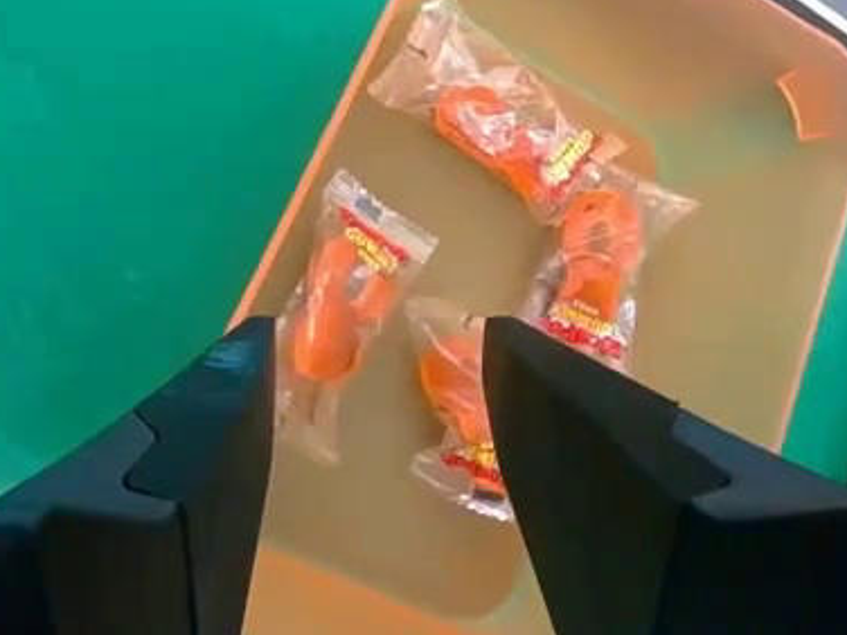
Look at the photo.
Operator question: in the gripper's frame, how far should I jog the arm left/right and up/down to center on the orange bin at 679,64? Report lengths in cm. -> Right 9.3 centimeters and up 2.7 centimeters.
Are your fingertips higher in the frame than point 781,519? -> Yes.
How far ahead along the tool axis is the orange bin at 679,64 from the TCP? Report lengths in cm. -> 12.6 centimeters.
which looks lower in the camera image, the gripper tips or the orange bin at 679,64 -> The gripper tips.
